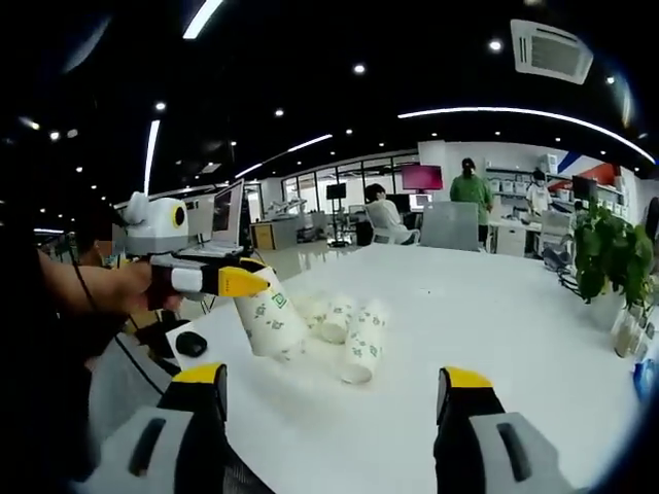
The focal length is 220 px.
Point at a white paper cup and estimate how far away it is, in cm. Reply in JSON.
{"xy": [333, 329], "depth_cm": 40.9}
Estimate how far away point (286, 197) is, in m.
5.41
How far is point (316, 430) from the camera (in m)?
0.22
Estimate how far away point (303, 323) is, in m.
0.23
